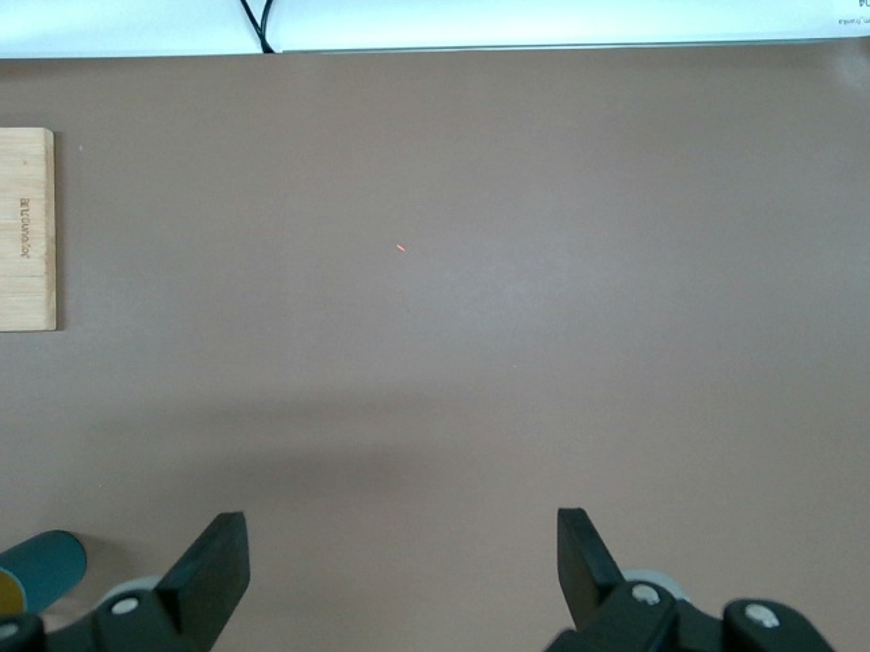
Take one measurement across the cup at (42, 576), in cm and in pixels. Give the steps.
Actual span ≈ 8.1 cm
Opposite edges: (39, 534), (45, 608)
Apparent span = √((45 − 39)² + (608 − 534)²) = 74 px
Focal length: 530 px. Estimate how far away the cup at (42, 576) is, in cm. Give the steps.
Depth = focal length × actual span ÷ apparent span = 530 × 8.1 ÷ 74 = 58.0 cm
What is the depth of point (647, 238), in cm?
63.0
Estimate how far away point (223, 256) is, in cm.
62.5
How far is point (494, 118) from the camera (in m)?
0.628
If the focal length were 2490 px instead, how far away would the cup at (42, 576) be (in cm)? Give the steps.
Depth = focal length × actual span ÷ apparent span = 2490 × 8.1 ÷ 74 = 272.6 cm
